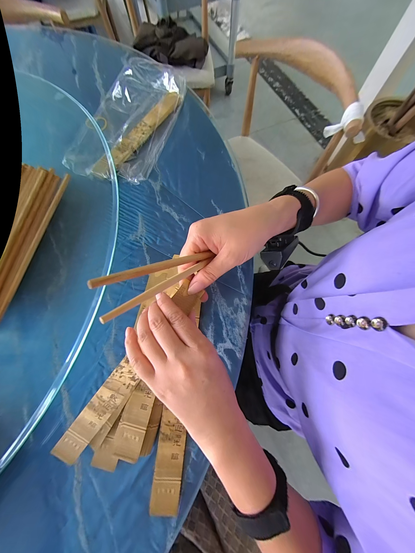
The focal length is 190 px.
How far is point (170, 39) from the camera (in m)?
0.90
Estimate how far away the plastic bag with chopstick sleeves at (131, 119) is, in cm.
39.7
